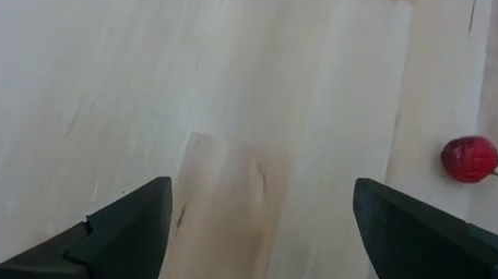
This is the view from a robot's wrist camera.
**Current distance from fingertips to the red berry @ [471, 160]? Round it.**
Approximately 4 inches.

